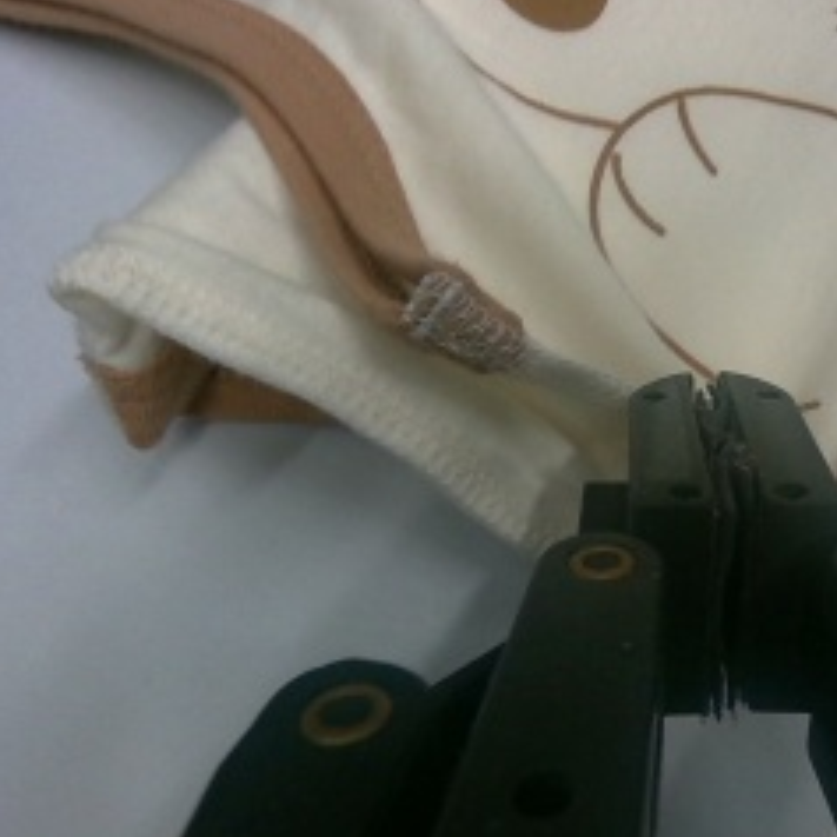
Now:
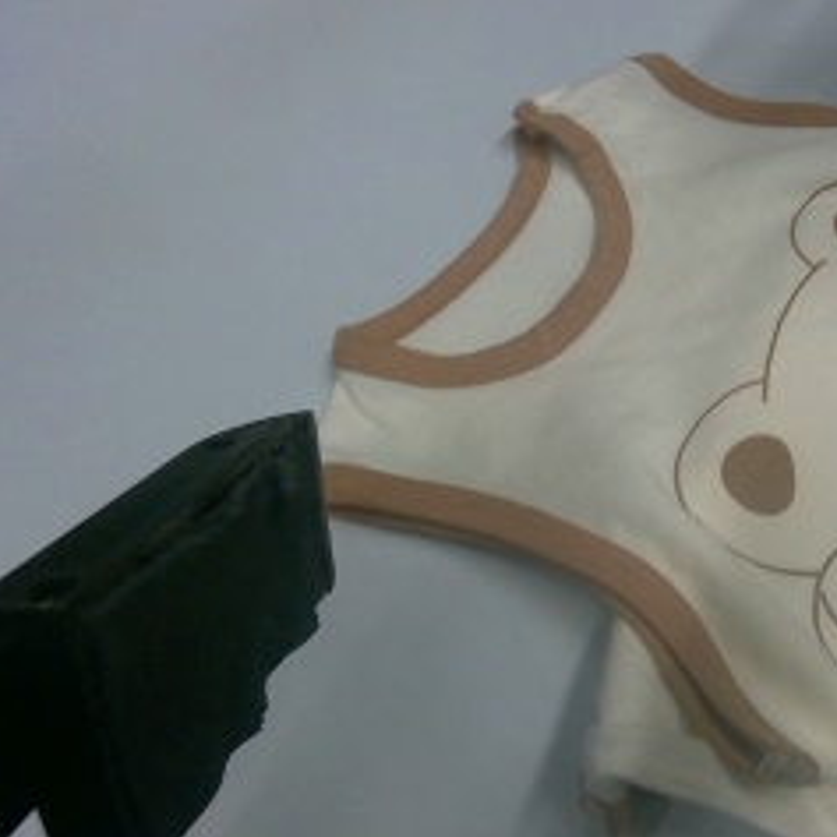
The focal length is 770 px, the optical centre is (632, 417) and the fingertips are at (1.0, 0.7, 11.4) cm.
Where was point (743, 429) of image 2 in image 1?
out of view
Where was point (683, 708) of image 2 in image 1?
[314, 249]
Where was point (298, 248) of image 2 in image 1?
out of view
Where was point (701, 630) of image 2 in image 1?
[373, 146]
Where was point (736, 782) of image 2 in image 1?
[369, 357]
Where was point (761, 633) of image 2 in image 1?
[483, 177]
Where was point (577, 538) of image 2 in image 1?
out of view
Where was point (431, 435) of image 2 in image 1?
out of view
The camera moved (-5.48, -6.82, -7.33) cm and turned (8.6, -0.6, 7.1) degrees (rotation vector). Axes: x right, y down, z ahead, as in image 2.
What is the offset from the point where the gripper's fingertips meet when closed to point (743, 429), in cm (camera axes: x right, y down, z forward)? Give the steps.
Match in image 1: out of view, so can't triangulate
Depth by eye ≈ 22.0 cm
Right of the camera = (x − centre x) × depth ÷ focal length = (743 − 632) × 22.0 ÷ 770 = 3.2 cm
Down from the camera = (y − centre y) × depth ÷ focal length = (429 − 417) × 22.0 ÷ 770 = 0.3 cm
Offset = (right, down, depth) − fingertips = (3.2, 0.3, 22.0) − (1.0, 0.7, 11.4) = (2.2, -0.4, 10.6) cm
If I closed now, would that point be between the fingertips? no
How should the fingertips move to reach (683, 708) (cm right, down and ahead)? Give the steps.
Match in image 1: (314, 249)
Lens distortion: small
Corrected for the turn = (314, 249) rotated by (-8.6, 0.6, -7.1) degrees = (318, 406)
Disparity in x = 318 − 683 = -365 px
Pixels from centre = 318 − 632 = -314 px
Depth = (focal length × move right − pixels from centre × move ahead) ÷ disparity = (770 × (-5.48) − (-314) × (-7.33)) ÷ (-365) = (-4219.6 − 2301.62) ÷ (-365) = -6521.22 ÷ (-365) = 17.9 cm
Right of the camera = (x − centre x) × depth ÷ focal length = (683 − 632) × 17.9 ÷ 770 = 1.2 cm
Down from the camera = (y − centre y) × depth ÷ focal length = (708 − 417) × 17.9 ÷ 770 = 6.8 cm
Offset = (right, down, depth) − fingertips = (1.2, 6.8, 17.9) − (1.0, 0.7, 11.4) = (0.2, 6.1, 6.5) cm
If I closed now, would that point be between the fingertips? no
